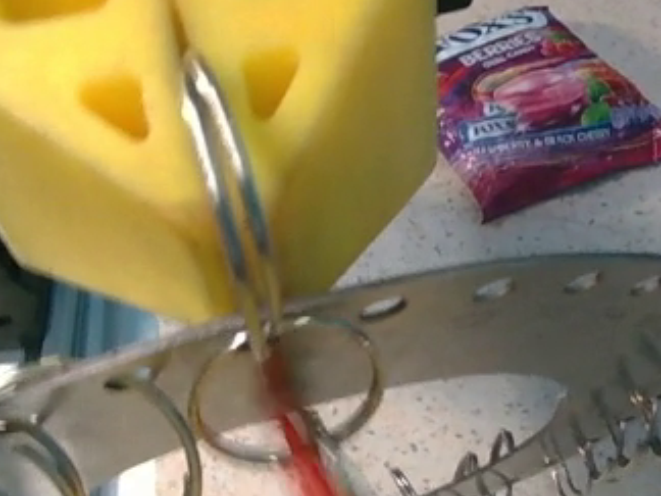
- the point at x=243, y=3 range from camera: 3 inches
- the point at x=64, y=360 to the point at x=180, y=60 dist: 14 inches
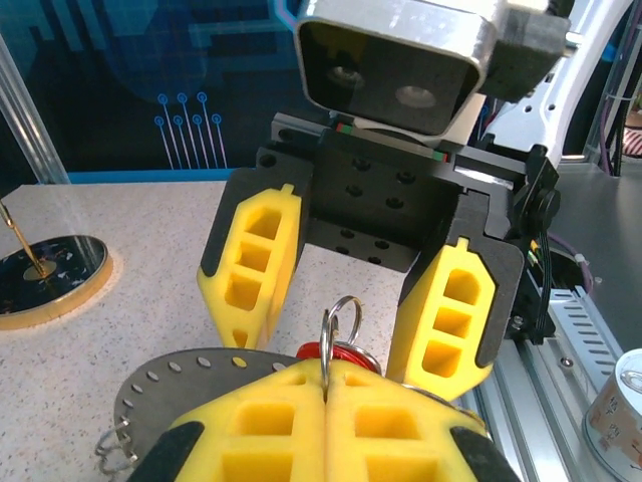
- the point at x=570, y=464 range from camera: 11 inches
- the point at x=586, y=279 to the point at x=253, y=183 dist: 17 inches
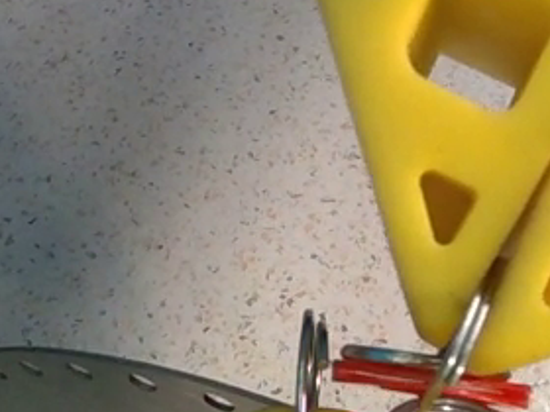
- the point at x=291, y=148 range from camera: 14 inches
- the point at x=543, y=379 to the point at x=156, y=177 dist: 7 inches
